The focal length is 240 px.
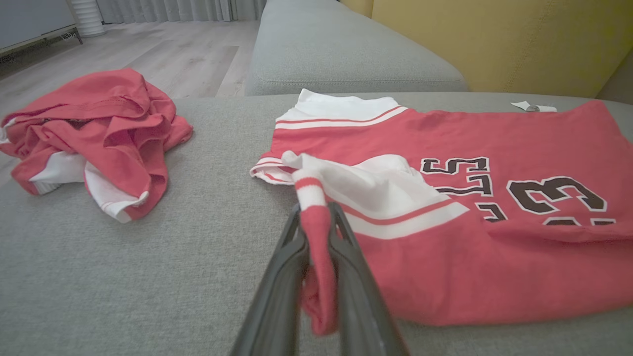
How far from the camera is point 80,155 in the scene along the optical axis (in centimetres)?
19.4

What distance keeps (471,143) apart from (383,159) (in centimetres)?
12.2

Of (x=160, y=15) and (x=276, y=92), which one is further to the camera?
(x=160, y=15)

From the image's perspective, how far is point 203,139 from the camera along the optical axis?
262 millimetres

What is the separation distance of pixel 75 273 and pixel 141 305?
0.057m

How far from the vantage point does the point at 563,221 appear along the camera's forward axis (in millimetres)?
176

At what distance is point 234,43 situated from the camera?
211.4 cm

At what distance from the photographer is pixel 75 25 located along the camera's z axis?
2013mm

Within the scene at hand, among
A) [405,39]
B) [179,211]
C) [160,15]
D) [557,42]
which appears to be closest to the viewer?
[179,211]

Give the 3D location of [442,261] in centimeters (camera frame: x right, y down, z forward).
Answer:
(7.4, 4.3, 14.1)

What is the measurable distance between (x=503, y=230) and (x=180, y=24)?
3.699m

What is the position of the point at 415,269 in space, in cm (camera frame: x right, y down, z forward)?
(5.5, 4.5, 13.4)

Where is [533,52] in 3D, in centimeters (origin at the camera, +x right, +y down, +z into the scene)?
(47.3, -29.8, 50.0)

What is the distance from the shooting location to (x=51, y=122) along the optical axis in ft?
0.671

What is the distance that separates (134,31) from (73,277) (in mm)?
3407

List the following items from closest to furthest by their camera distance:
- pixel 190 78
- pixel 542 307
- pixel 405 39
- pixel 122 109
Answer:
pixel 542 307 → pixel 122 109 → pixel 405 39 → pixel 190 78

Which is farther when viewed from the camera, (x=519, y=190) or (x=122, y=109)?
(x=122, y=109)

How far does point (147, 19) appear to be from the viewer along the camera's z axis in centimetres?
286.6

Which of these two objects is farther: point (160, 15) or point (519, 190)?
point (160, 15)

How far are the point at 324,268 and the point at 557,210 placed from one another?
21.6 cm

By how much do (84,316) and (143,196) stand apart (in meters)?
0.080

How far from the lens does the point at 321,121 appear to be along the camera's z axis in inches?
10.41

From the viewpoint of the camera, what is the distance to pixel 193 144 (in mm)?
256
